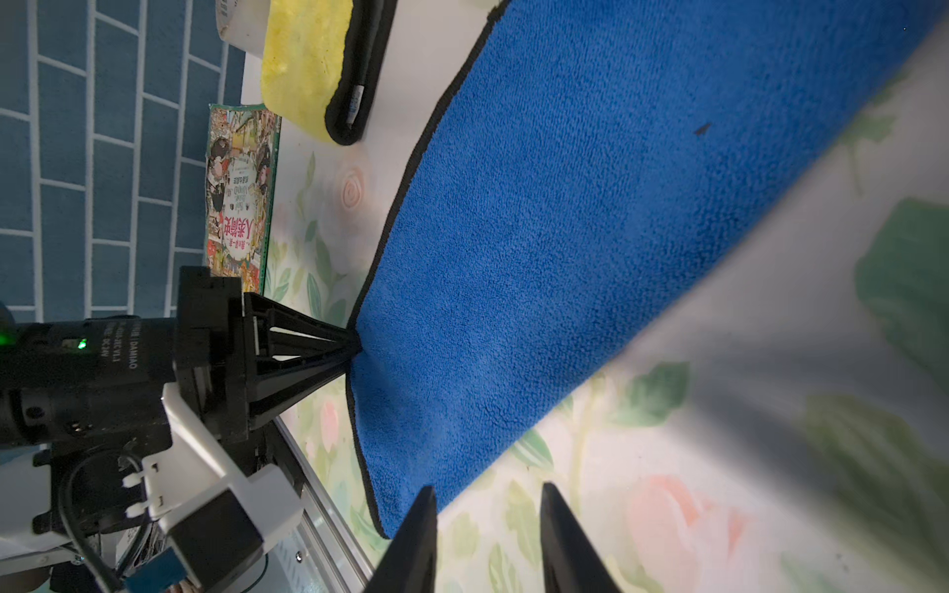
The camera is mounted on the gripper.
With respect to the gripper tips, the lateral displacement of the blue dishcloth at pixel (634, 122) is 0.06 m right.
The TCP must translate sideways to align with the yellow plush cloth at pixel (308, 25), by 0.15 m left.
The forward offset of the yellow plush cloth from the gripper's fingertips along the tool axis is 0.28 m.
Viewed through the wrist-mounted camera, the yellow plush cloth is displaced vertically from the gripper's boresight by 0.16 m up.
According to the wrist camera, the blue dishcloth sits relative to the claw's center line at 0.09 m up.
